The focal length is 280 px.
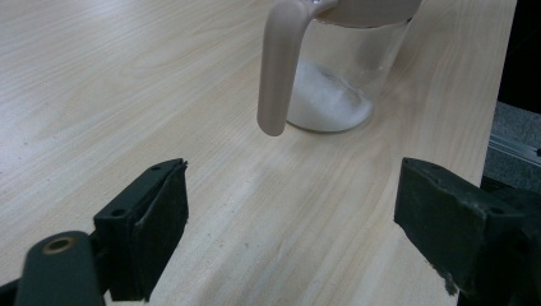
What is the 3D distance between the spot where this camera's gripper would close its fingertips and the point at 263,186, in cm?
5.1

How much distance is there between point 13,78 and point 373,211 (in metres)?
0.27

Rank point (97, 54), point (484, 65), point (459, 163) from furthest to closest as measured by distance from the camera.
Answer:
point (484, 65), point (97, 54), point (459, 163)

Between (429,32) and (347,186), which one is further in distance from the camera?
(429,32)

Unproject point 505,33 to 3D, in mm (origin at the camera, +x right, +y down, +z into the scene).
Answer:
(260, -133, 305)

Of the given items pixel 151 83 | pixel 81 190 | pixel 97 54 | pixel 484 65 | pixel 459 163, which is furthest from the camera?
pixel 484 65

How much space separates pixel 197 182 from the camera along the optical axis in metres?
0.16

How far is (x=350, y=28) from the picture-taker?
137 millimetres

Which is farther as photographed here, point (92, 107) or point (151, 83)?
point (151, 83)

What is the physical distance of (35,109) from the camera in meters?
0.19

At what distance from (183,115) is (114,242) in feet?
0.47

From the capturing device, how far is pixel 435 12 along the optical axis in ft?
1.09

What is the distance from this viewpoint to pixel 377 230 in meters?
0.15

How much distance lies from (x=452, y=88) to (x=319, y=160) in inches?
5.89

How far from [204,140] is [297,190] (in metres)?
0.07

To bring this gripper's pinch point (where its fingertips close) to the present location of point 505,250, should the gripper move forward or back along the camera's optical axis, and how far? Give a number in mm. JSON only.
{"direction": "back", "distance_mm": 54}

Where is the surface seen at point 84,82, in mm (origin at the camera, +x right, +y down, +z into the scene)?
(-142, -54, 209)

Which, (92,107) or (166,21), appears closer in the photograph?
(92,107)

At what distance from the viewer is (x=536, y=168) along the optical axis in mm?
800

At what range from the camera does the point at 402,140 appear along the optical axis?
0.19 metres

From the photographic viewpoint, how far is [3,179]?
0.499 ft

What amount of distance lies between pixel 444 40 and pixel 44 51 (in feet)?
1.25

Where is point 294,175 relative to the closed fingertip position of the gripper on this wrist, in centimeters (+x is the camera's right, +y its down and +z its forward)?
(0.5, 0.6, 5.4)

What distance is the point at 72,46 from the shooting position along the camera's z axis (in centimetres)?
23.9

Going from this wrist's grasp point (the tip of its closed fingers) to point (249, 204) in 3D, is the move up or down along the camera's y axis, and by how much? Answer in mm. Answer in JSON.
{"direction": "down", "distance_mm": 21}

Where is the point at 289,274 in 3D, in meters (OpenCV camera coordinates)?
(0.009, 0.058, 0.131)

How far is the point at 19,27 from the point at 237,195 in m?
0.27
